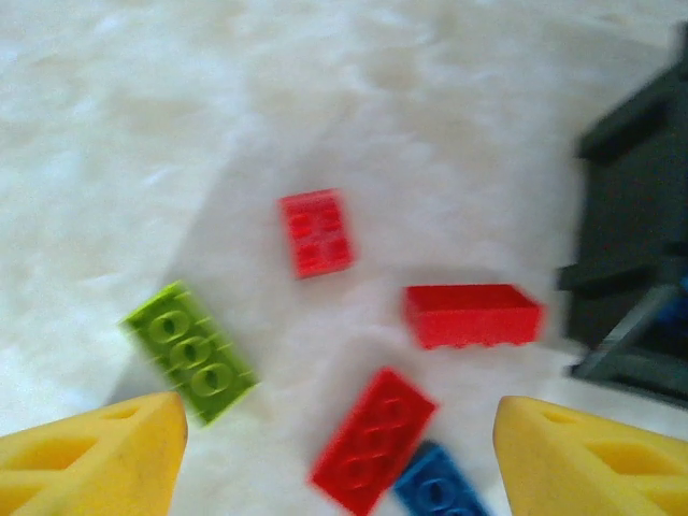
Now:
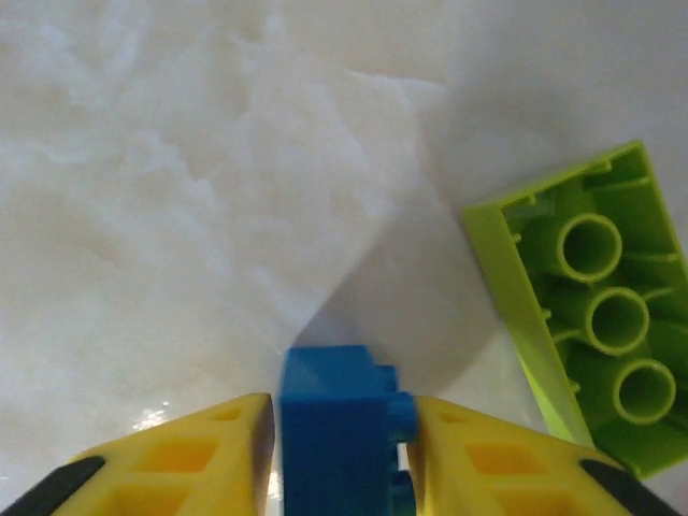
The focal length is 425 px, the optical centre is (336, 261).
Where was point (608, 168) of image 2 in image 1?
[164, 294]
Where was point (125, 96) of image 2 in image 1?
out of view
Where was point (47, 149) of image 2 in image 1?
out of view
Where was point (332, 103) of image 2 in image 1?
[69, 296]
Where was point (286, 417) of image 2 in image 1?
moved
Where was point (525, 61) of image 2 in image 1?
[155, 253]
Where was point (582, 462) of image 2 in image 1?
on the gripper
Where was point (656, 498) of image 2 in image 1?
on the gripper
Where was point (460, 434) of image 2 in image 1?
on the gripper
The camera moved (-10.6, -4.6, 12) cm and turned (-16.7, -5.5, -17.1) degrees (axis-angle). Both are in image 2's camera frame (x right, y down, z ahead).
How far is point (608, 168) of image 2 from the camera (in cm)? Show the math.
In image 1: (164, 294)
Lens distortion: small
Corrected for the turn = (164, 294) rotated by (16.7, 5.5, 17.1) degrees = (221, 124)
Shift in x = 221 - 608 = -387 px
Pixels from centre = 221 - 336 = -115 px
Depth = (focal length * move right - pixels from centre * move ahead) / shift = (425 * (-10.6) - (-115) * 12) / (-387) = (-4505 - (-1380)) / (-387) = -3125 / (-387) = 8.1 cm
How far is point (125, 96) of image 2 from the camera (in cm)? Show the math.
In image 1: out of view, so can't triangulate
Estimated depth ≈ 9.6 cm
